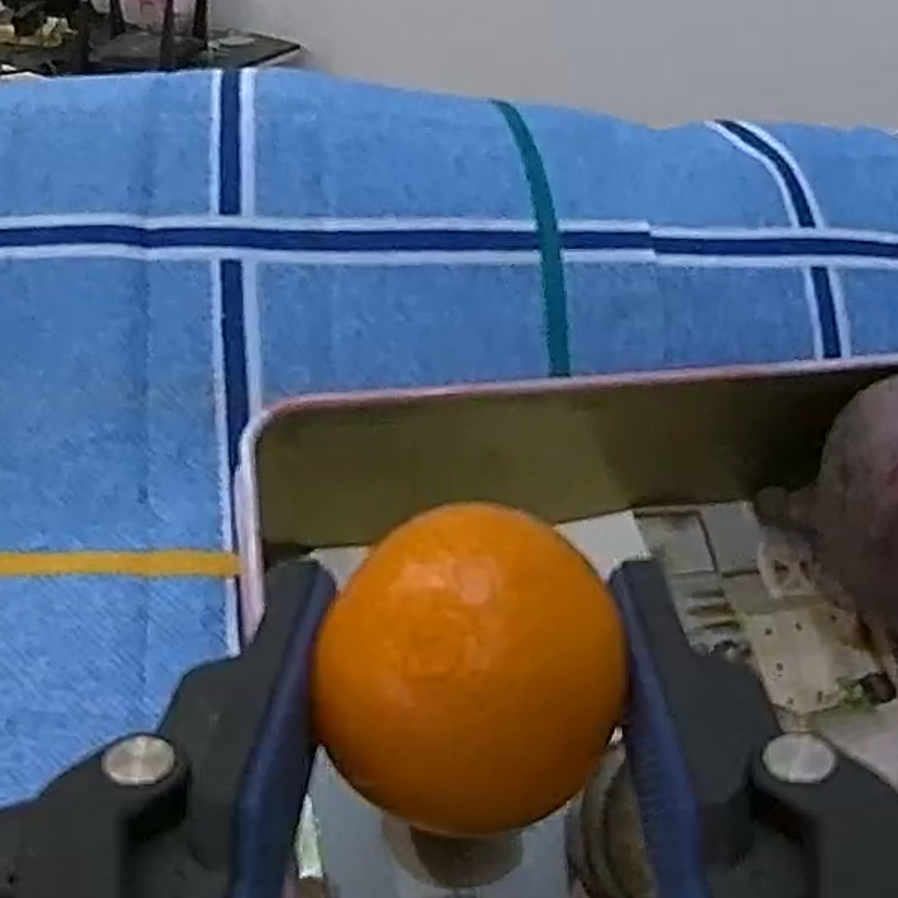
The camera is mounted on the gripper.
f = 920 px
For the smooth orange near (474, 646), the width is 3 cm.
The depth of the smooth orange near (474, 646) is 9 cm.
